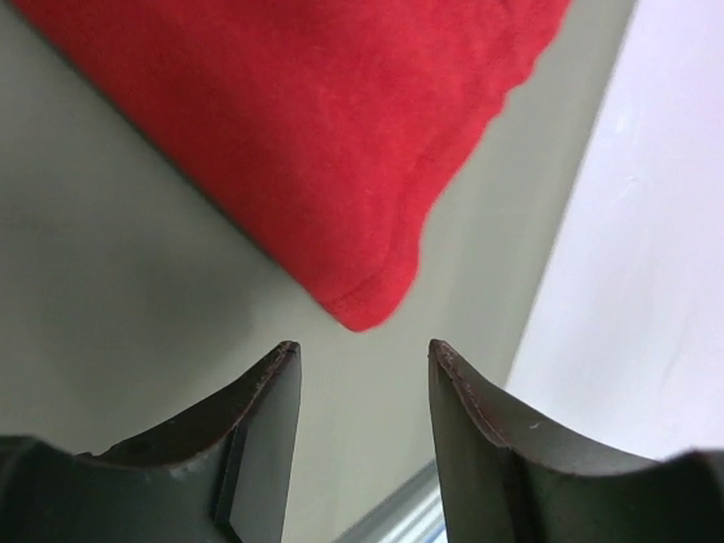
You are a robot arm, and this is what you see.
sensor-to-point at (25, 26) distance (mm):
86
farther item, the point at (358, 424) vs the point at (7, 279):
point at (358, 424)
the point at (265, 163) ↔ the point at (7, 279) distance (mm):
63
